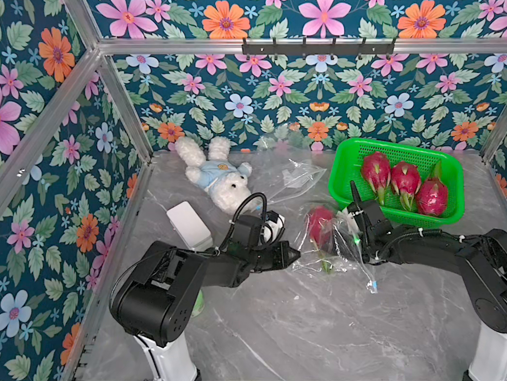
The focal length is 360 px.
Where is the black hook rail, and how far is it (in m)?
(274, 48), 0.927 m
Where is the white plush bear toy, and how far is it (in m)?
(213, 170), 1.054 m
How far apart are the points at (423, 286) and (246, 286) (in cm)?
46.0
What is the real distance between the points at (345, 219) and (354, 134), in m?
0.412
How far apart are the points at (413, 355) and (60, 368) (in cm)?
82.6
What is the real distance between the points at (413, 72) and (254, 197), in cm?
60.3
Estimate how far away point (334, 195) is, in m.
1.000
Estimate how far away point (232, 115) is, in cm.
113.8
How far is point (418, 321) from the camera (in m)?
0.873
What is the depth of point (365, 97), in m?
1.096
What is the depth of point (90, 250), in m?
0.957
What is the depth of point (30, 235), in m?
0.759
